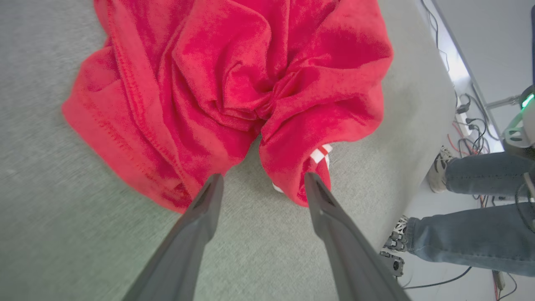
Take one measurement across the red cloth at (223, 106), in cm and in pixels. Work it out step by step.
True size ≈ 23.4 cm
Endpoints: (63, 106), (382, 106)
Size in pixels = 382 - 63 = 319 px
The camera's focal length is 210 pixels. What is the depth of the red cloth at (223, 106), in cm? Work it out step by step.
Depth = focal length × true size / size in pixels = 210 × 23.4 / 319 = 15.4 cm
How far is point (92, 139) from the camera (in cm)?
14.0
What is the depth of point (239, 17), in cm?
15.1
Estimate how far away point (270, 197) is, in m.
0.19
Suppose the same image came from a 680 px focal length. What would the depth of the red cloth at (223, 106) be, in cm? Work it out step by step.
Depth = focal length × true size / size in pixels = 680 × 23.4 / 319 = 49.9 cm
